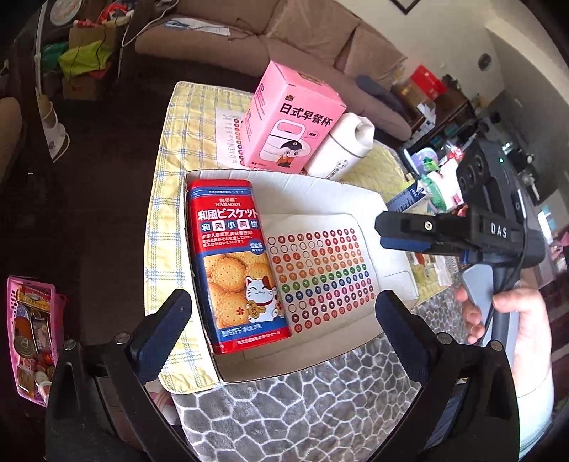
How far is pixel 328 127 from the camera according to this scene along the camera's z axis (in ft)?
0.975

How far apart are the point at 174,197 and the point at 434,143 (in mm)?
3112

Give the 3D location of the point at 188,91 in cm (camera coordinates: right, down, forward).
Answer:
(-19.8, -28.9, 36.3)

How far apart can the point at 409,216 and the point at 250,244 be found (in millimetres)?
129

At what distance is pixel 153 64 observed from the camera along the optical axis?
0.609 meters

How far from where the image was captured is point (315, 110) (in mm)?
265

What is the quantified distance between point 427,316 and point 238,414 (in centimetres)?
44.8

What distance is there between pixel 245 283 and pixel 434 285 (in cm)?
53.3

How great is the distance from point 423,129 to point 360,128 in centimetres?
219.1

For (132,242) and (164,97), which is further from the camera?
(164,97)

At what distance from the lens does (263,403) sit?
7.29 inches

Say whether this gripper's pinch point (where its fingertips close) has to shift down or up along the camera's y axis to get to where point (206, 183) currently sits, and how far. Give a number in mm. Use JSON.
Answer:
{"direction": "up", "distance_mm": 79}

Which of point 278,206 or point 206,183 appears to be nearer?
point 206,183

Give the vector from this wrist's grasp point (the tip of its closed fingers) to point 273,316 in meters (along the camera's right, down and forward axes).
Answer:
(-0.008, 0.035, 0.035)

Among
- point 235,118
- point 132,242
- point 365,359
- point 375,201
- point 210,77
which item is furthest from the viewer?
point 210,77

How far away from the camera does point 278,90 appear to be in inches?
9.44

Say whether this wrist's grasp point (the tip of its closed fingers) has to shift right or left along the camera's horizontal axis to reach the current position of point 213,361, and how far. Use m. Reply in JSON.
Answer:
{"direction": "left", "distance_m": 0.049}

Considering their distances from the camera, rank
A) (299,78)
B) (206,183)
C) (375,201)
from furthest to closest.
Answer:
(375,201) > (299,78) > (206,183)

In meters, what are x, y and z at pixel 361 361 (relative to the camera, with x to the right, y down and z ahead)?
(0.115, 0.197, 0.267)

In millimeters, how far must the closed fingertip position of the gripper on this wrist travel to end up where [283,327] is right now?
57

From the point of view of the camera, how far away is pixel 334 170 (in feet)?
1.215

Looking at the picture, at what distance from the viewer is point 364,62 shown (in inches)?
48.12

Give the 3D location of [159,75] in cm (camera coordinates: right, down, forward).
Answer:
(-54.1, -67.0, 67.1)

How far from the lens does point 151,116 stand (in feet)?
2.631

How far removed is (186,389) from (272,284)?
0.466 ft

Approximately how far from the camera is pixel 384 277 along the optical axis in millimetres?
338

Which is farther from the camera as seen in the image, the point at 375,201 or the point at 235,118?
the point at 235,118
